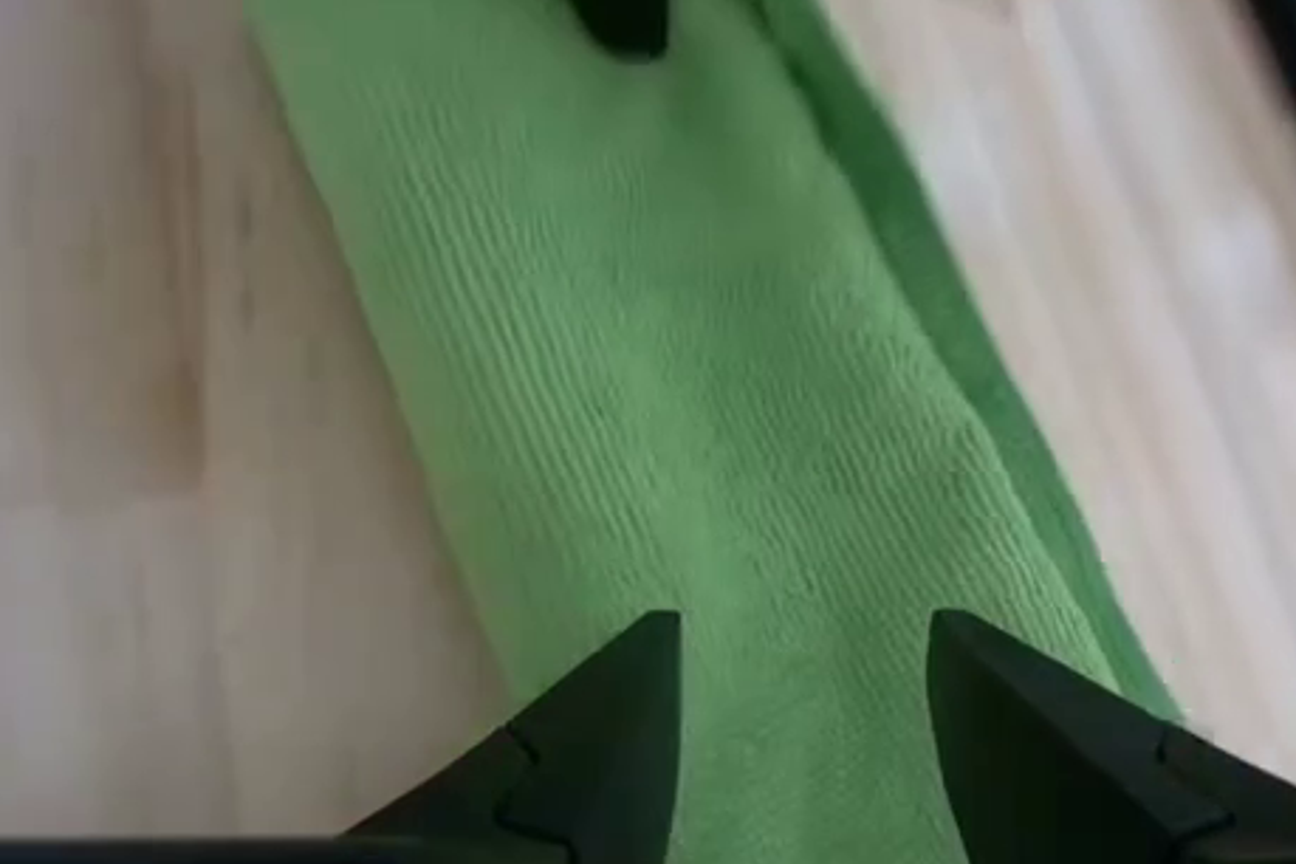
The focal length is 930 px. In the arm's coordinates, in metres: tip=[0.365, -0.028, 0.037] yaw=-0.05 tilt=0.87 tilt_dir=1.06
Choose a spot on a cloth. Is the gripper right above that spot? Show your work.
Cloth: pixel (797, 721)
Where the gripper would land: (710, 686)
Error right in the image: about 0.013 m
Error up in the image: about -0.004 m
Image right, in the arm's axes = (cos(yaw), sin(yaw)) = (cos(-0.05), sin(-0.05)) = (0.999, -0.050)
Image up, in the arm's axes = (-sin(yaw), cos(yaw)) = (0.050, 0.999)
Move = error right * image right + error up * image up = 0.013 * (0.999, -0.050) + (-0.004) * (0.050, 0.999) = (0.013, -0.005) m
Target = tip + move = (0.365, -0.028) + (0.013, -0.005) = (0.378, -0.033) m
Length of the move = sqrt(0.013^2 + (-0.005)^2) = 0.014 m
Lined up (within 0.02 m)? 0.014 < 0.02, so yes
